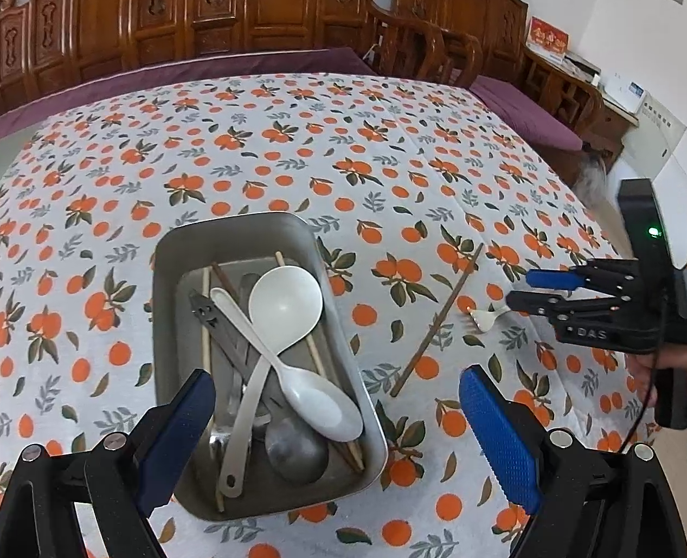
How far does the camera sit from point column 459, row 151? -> 47.9 cm
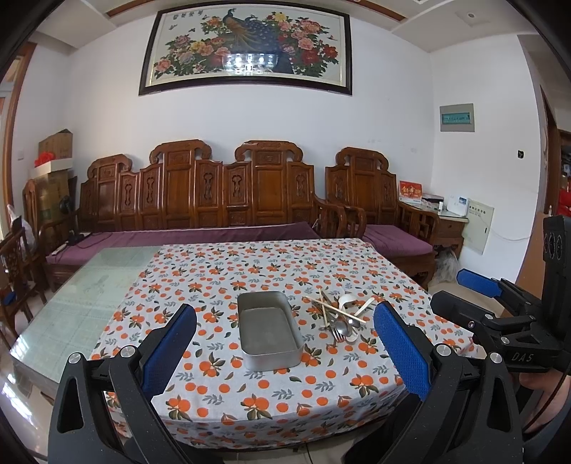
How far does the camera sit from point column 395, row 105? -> 160.2 cm
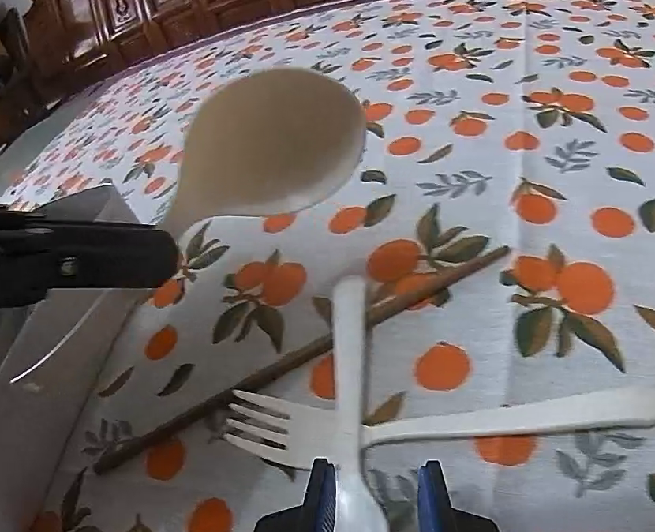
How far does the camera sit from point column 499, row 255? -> 20.0 cm
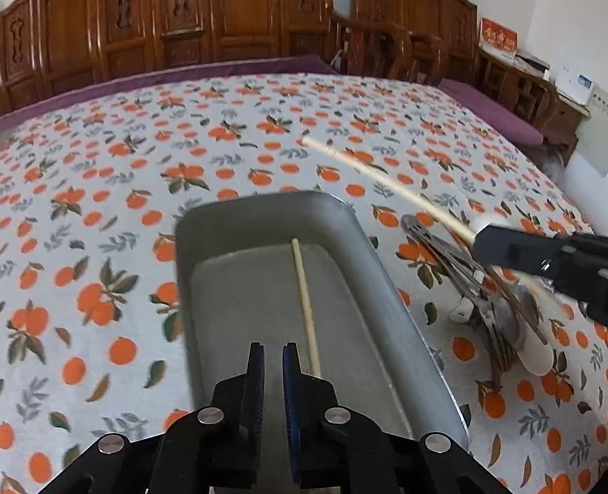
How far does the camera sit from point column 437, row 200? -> 34.8 cm
